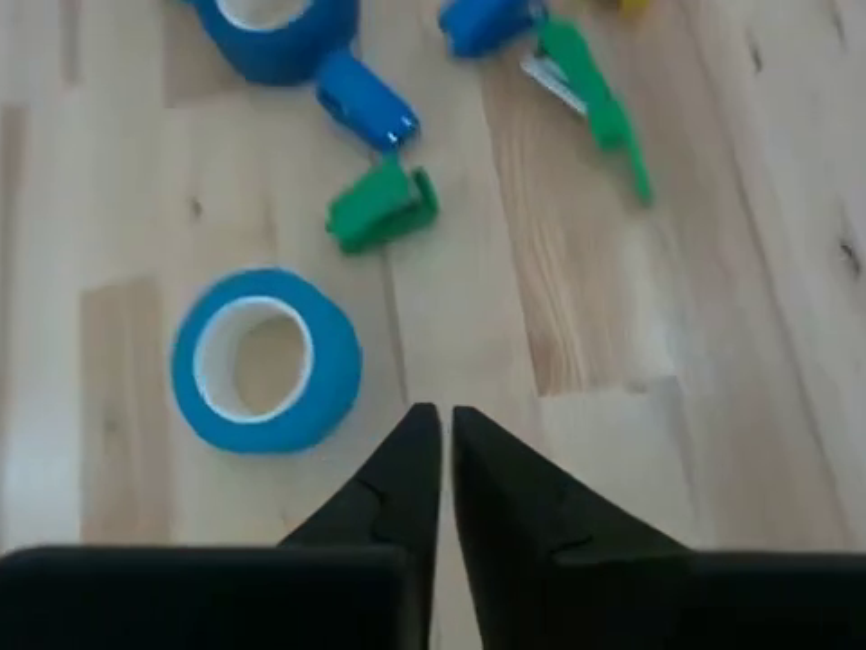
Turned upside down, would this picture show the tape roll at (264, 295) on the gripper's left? no
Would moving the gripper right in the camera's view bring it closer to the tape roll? no
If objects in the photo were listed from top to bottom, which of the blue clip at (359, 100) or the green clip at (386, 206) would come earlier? the blue clip
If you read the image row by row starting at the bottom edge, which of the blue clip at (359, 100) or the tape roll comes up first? the tape roll
